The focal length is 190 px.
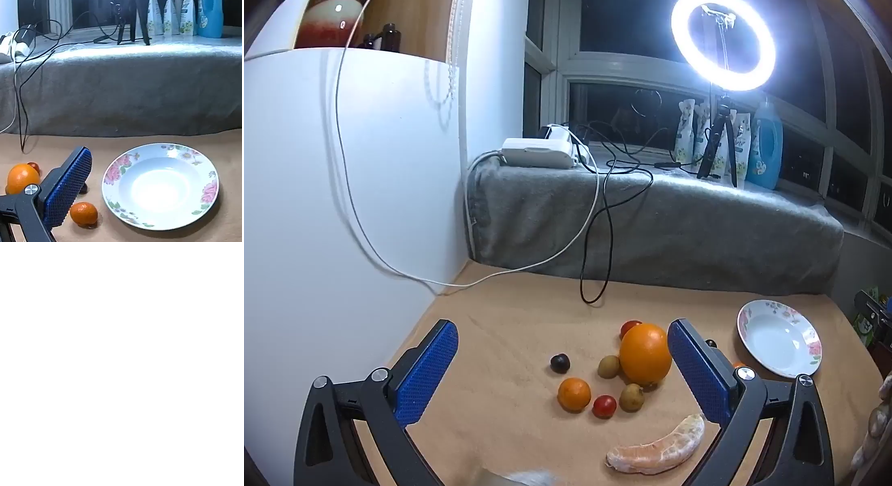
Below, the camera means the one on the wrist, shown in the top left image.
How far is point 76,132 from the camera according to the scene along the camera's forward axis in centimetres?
45.7

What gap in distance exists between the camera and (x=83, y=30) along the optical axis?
1.07 m

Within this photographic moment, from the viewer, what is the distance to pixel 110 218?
265 mm

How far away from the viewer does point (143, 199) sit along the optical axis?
284 mm

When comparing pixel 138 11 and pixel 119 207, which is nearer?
pixel 119 207

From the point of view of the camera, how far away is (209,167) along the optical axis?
0.912ft

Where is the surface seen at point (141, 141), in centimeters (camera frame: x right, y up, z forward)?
(4.5, -4.5, 41.8)

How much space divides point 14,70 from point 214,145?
1.567ft

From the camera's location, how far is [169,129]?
416mm

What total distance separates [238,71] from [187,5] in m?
0.42

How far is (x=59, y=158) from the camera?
396 mm

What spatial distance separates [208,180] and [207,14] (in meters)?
0.55

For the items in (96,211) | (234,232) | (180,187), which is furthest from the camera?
(180,187)

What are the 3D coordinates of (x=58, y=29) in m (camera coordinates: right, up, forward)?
(-0.403, 0.521, 1.024)

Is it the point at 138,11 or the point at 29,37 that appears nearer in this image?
the point at 138,11

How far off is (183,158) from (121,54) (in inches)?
8.81

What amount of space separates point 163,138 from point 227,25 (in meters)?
0.96

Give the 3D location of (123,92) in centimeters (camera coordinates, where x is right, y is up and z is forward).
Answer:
(0.4, 5.7, 38.3)

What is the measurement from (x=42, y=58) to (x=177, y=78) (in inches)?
11.81

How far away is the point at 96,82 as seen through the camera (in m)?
0.38

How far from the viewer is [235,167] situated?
0.968 feet

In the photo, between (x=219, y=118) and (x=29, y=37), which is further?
(x=29, y=37)

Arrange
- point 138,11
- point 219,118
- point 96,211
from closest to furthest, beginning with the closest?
point 96,211 < point 219,118 < point 138,11
